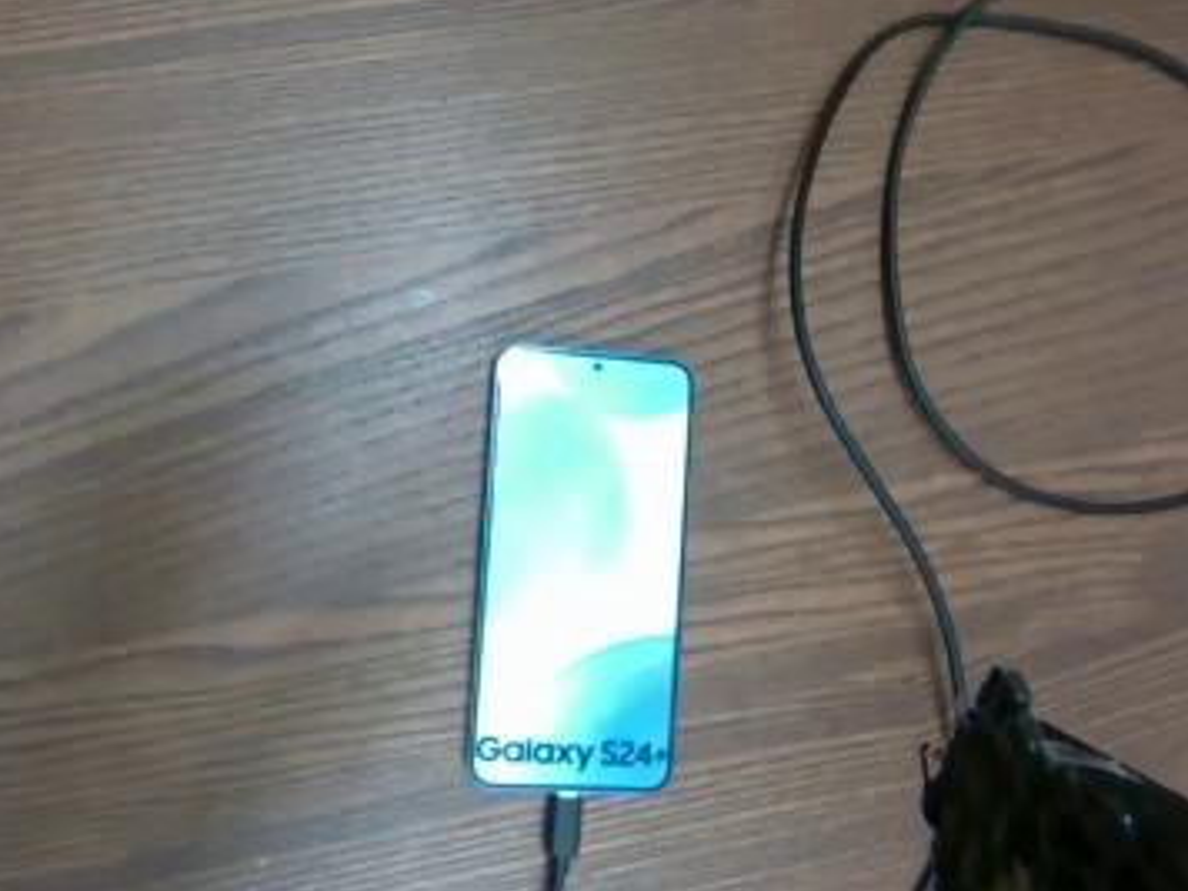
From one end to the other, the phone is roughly sixteen centimetres.
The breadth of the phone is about seven centimetres.
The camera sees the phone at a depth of thirty-nine centimetres.
